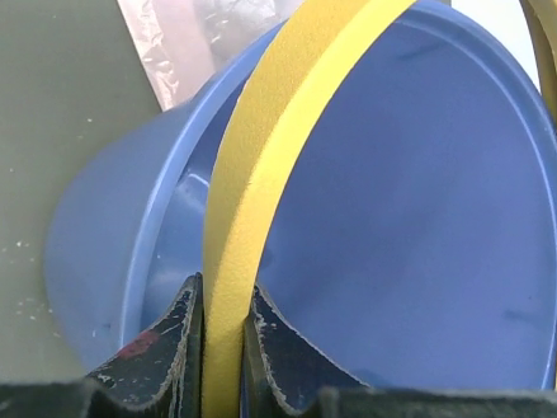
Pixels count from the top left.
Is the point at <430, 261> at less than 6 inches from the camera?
no

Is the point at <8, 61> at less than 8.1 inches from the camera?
no

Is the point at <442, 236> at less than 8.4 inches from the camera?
no

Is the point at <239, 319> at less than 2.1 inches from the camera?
no

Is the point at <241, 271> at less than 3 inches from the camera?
no

